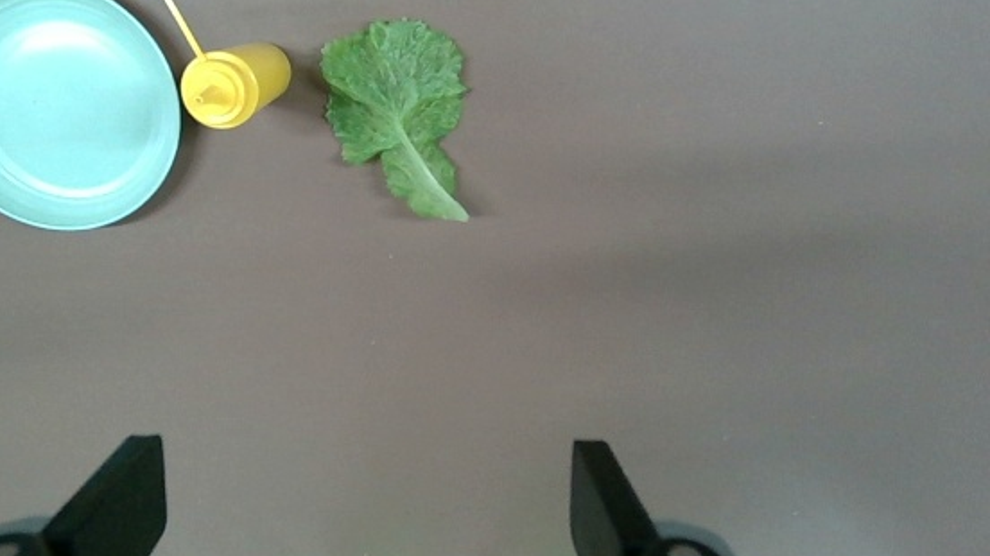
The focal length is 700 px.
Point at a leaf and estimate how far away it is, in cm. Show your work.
Position in the image: (399, 92)
Endpoints: (394, 20), (394, 194)
Size in the image = 194 - 20 = 174 px
Physical size ~ 13.8 cm
Distance = focal length * physical size / size in the image = 700 * 13.8 / 174 = 55.5 cm
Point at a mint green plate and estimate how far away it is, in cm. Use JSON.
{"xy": [47, 85], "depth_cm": 55.5}
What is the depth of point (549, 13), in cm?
55.4
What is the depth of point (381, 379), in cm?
63.6
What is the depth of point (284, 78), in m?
0.53
